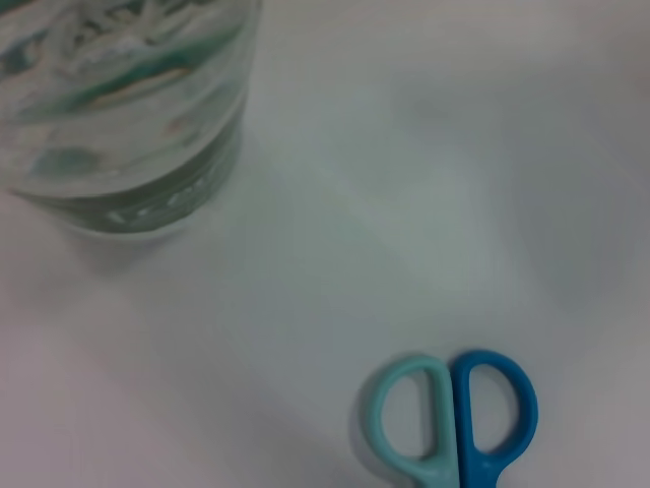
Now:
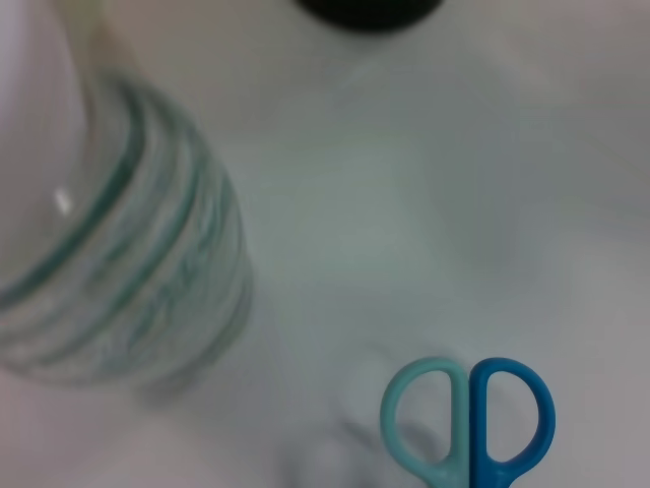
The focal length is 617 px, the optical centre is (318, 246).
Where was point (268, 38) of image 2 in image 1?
out of view
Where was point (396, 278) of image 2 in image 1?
[414, 154]
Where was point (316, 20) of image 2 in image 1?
out of view
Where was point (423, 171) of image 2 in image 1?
[460, 29]
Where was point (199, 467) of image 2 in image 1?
[157, 352]
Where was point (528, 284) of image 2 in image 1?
[566, 179]
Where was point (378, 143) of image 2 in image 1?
out of view
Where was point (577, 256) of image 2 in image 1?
[624, 153]
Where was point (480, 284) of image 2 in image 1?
[512, 173]
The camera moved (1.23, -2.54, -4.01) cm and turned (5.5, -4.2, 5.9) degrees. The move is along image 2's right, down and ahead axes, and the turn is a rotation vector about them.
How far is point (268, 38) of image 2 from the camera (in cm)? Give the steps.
Match in image 1: out of view, so can't triangulate
Estimated depth ~ 24.3 cm
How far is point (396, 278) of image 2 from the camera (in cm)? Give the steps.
Match in image 1: (414, 154)
Lens distortion: small
Corrected for the turn = (414, 154) rotated by (-5.5, 4.2, -5.9) degrees = (453, 201)
Shift in y = 201 - 278 = -77 px
Pixels from centre = 201 - 246 = -45 px
Depth = (focal length * move down - pixels from centre * move ahead) / shift = (617 * (-2.54) - (-45) * (-4.01)) / (-77) = (-1567.18 - 180.45) / (-77) = -1747.63 / (-77) = 22.7 cm
